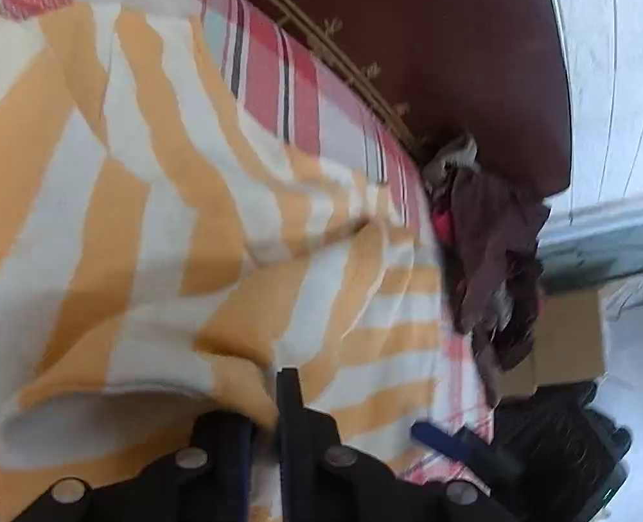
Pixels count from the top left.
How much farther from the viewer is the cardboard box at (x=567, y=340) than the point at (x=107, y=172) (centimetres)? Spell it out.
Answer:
One hundred five centimetres
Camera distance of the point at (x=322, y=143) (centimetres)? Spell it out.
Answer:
Twenty-eight centimetres
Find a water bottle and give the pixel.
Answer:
Water bottle not found
